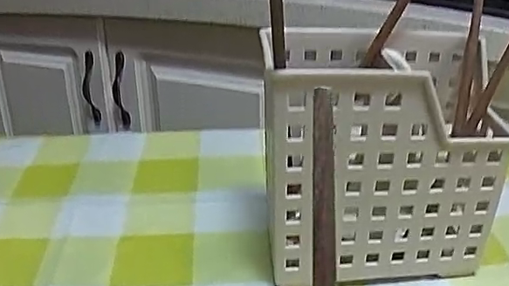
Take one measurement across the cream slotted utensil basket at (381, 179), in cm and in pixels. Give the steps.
Real size ≈ 14.8 cm
Edges: (386, 50), (395, 278)
Apparent size = √((395 - 386)² + (278 - 50)²) = 228 px
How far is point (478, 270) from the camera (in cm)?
36.9
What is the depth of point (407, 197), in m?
0.315
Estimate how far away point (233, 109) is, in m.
0.791
